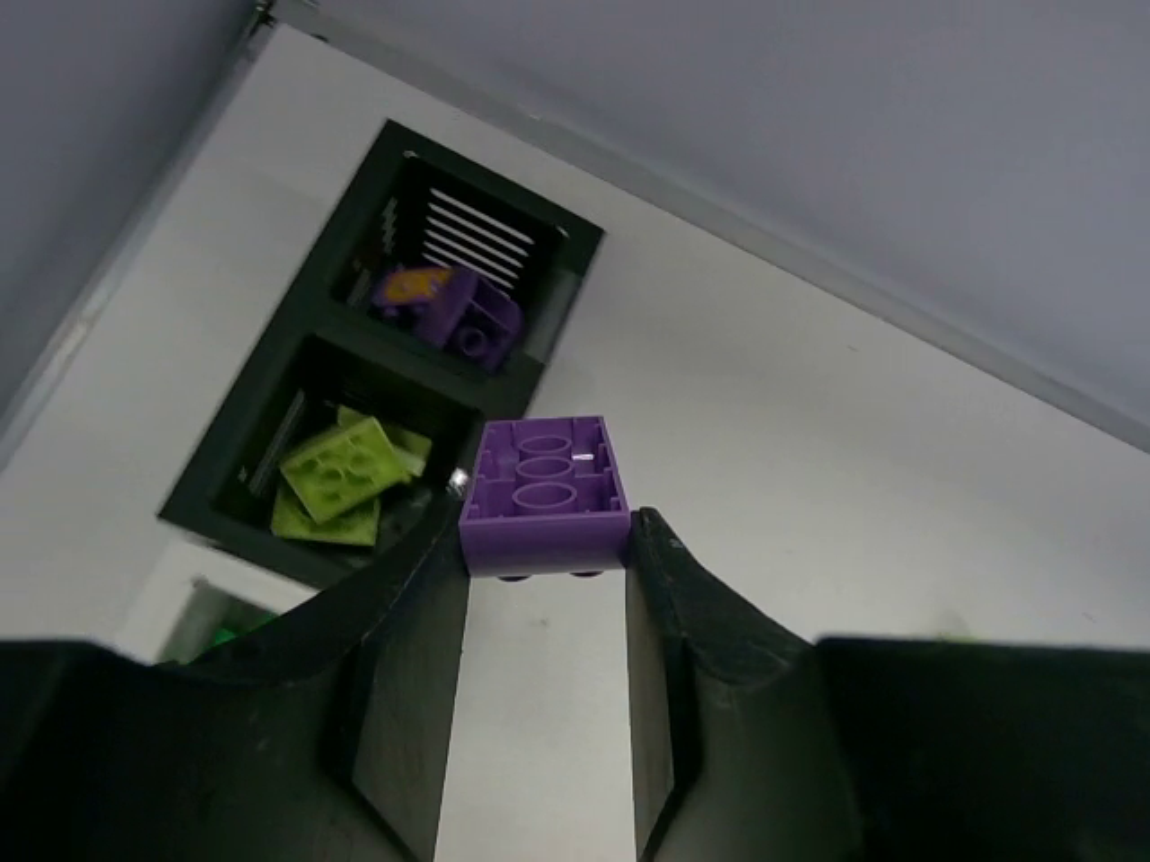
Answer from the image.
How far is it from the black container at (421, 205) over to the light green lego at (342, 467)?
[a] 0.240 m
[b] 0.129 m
b

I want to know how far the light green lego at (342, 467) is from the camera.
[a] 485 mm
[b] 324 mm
b

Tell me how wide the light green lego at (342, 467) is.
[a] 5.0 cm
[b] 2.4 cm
a

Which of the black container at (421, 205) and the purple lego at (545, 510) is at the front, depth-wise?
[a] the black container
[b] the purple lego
b

